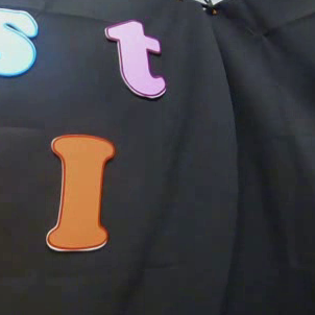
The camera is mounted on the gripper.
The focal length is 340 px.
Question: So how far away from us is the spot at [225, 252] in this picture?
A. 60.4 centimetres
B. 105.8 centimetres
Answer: B

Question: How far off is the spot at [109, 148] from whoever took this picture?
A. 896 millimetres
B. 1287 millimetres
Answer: A

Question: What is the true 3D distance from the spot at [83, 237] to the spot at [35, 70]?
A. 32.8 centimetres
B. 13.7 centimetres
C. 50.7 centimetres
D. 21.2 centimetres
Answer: C

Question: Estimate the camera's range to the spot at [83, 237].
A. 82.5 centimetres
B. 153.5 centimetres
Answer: A

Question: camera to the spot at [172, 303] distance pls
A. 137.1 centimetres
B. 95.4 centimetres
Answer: B

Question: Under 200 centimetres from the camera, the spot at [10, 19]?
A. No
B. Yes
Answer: B

